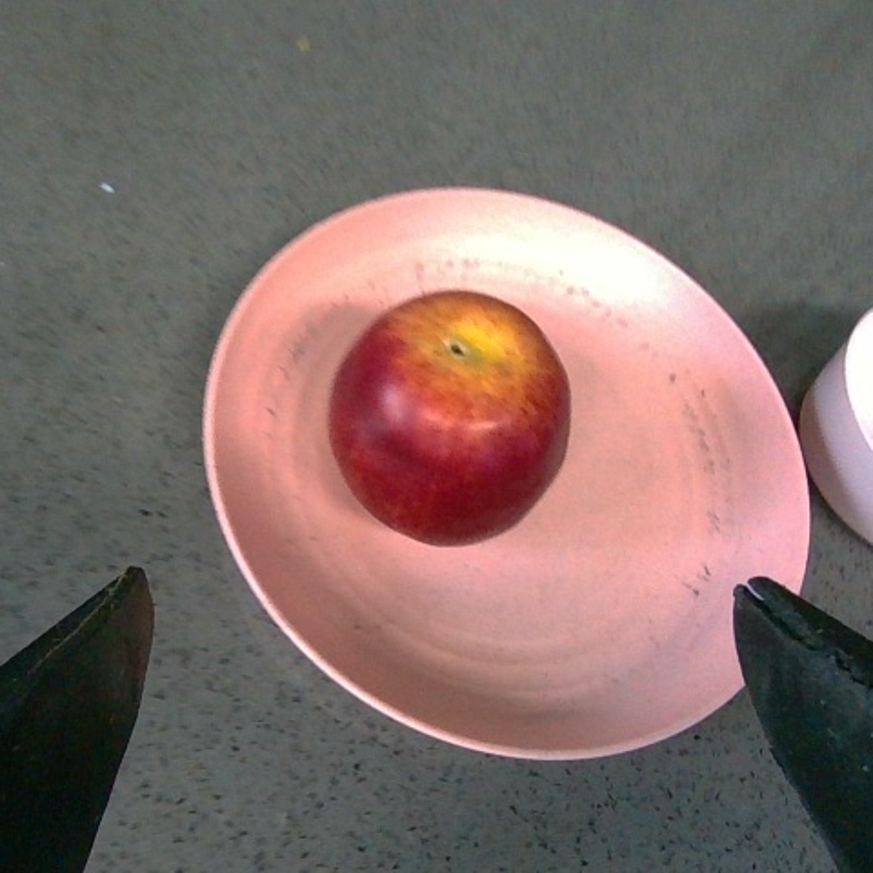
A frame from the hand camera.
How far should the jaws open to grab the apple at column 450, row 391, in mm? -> 79
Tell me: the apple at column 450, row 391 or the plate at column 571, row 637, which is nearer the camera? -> apple
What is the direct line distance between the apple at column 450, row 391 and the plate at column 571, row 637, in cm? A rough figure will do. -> 11
